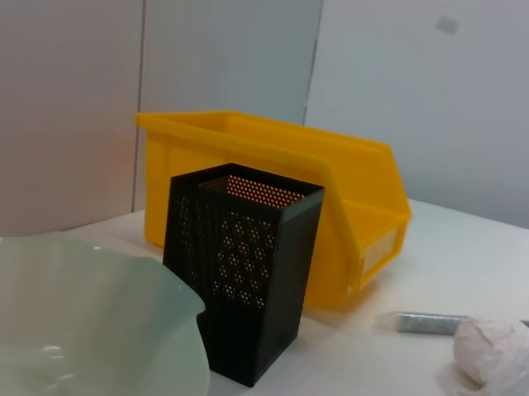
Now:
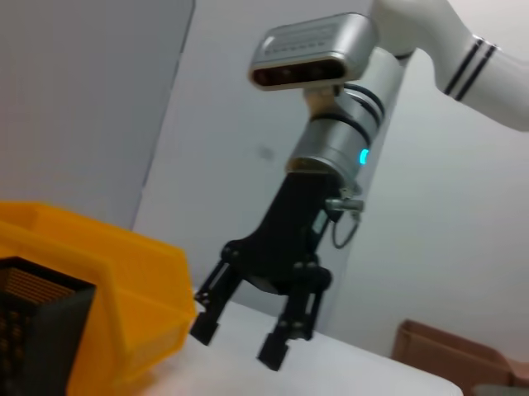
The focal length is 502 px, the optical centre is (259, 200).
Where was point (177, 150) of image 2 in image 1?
[344, 43]
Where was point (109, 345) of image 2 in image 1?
[339, 250]
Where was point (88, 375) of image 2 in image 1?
[318, 282]
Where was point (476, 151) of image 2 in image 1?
out of view
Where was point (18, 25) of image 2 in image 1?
out of view
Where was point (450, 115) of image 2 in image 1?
out of view
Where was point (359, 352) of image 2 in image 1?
out of view
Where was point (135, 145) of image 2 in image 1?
[301, 43]
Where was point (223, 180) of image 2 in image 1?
[400, 69]
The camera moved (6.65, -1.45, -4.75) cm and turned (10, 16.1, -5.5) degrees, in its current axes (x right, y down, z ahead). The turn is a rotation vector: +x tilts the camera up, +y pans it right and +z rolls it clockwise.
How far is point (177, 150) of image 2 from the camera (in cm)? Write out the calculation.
Same point in image 1: (344, 43)
Lens distortion: small
Without the rotation = (344, 43) rotated by (-10, -16.1, 5.5) degrees = (211, 138)
Shift in x = 211 - 177 = 34 px
Pixels from centre = 211 - 259 = -48 px
Depth = (focal length * move right - pixels from centre * move ahead) / shift = (502 * 6.65 - (-48) * (-4.75)) / 34 = (3338.3 - 228) / 34 = 3110.3 / 34 = 91.5 cm
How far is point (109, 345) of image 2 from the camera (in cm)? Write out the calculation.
Same point in image 1: (339, 250)
Lens distortion: small
Without the rotation = (339, 250) rotated by (-10, -16.1, 5.5) degrees = (187, 342)
Shift in x = 187 - 109 = 78 px
Pixels from centre = 187 - 259 = -72 px
Depth = (focal length * move right - pixels from centre * move ahead) / shift = (502 * 6.65 - (-72) * (-4.75)) / 78 = (3338.3 - 342) / 78 = 2996.3 / 78 = 38.4 cm
